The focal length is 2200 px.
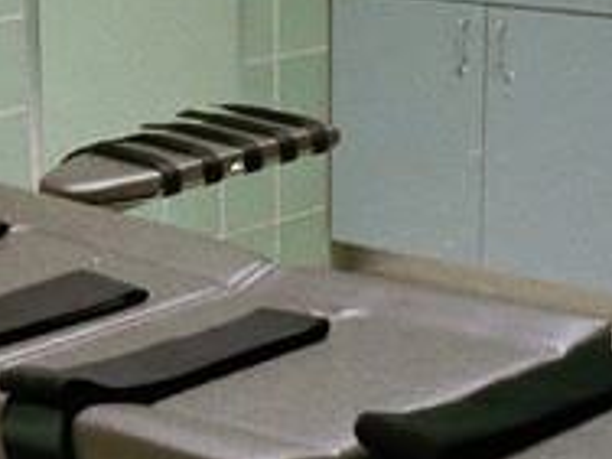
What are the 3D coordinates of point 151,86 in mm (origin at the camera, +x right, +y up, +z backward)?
(-352, 326, -5020)

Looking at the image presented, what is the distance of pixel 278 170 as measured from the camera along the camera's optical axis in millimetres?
5416

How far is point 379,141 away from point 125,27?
82cm

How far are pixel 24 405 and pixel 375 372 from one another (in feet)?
1.31

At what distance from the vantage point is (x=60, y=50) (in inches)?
189

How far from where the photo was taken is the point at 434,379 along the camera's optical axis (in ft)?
7.89

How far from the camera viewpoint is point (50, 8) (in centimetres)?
474

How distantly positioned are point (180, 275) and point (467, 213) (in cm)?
258

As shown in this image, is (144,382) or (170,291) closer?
(144,382)

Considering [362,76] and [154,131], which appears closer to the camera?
[154,131]

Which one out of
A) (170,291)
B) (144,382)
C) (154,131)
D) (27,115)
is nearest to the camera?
(144,382)

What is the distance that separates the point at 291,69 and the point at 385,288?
2719mm

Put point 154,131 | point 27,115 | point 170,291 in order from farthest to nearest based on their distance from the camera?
point 27,115 > point 154,131 > point 170,291

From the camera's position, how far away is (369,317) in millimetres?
2642

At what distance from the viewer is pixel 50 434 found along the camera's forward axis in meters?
2.23

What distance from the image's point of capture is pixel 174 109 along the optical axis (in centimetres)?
510

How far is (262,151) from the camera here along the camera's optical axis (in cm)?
336

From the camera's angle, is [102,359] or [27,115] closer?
[102,359]

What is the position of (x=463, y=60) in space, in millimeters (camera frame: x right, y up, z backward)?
(369, 398, -5264)

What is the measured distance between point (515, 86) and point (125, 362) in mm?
2934

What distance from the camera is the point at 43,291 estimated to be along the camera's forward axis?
2.69 metres

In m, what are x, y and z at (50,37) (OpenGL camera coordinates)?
(-0.55, 0.42, -4.76)

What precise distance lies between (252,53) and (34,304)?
270 cm
